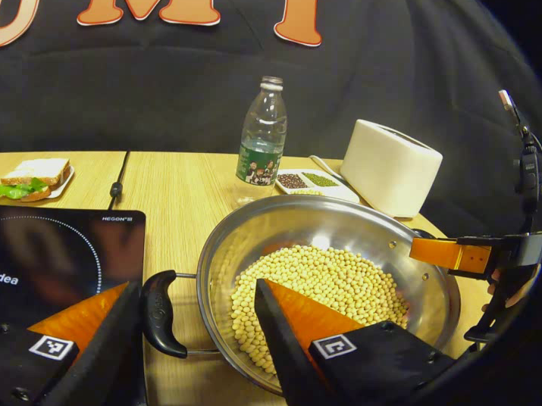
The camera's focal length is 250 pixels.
Q1. Who's closer to the camera, the spot at pixel (x=130, y=58) or the spot at pixel (x=62, y=337)? Use a full sentence.
A1. In this photo, of the spot at pixel (x=130, y=58) and the spot at pixel (x=62, y=337), the one closer to the camera is the spot at pixel (x=62, y=337).

Q2. Using depth, how far is the spot at pixel (x=130, y=58) from the spot at pixel (x=62, y=337)? No need to be exact. Use a full sentence.
A2. The estimated distance from the spot at pixel (x=62, y=337) to the spot at pixel (x=130, y=58) is 62 centimetres.

Q3. checking depth order, the spot at pixel (x=212, y=198) or the spot at pixel (x=65, y=218) nearer the camera? Use a full sentence.
A3. Checking the spot at pixel (x=212, y=198) against the spot at pixel (x=65, y=218), the one with less depth is the spot at pixel (x=65, y=218).

Q4. How far is the spot at pixel (x=11, y=110) from where the picture was taken? No need to be exact. Use a full sentence.
A4. The estimated depth of the spot at pixel (x=11, y=110) from the camera is 31 centimetres.

Q5. In this picture, how far from the camera is the spot at pixel (x=1, y=115)? No need to be exact. Use a full sentence.
A5. Along the camera's viewing axis, the spot at pixel (x=1, y=115) is 30 centimetres out.

Q6. I'm wondering how far the spot at pixel (x=1, y=115) is from the spot at pixel (x=212, y=198). No need to be exact. Use a full sentence.
A6. The distance separating the spot at pixel (x=212, y=198) and the spot at pixel (x=1, y=115) is roughly 68 centimetres.

